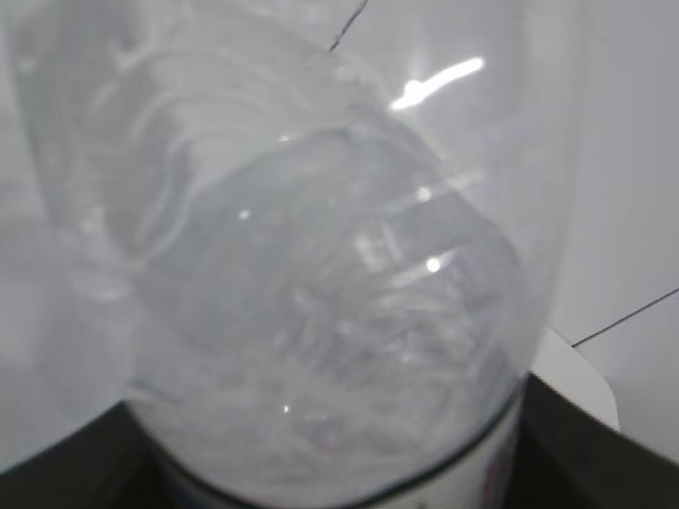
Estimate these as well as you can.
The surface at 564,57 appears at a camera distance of 417 mm.
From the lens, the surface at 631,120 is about 437 mm away.
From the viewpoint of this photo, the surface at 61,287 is 271 mm away.
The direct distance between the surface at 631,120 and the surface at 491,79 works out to 129 mm.
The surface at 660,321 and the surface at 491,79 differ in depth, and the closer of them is the surface at 491,79.
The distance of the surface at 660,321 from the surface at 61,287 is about 528 mm.
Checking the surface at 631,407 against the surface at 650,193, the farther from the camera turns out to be the surface at 631,407.
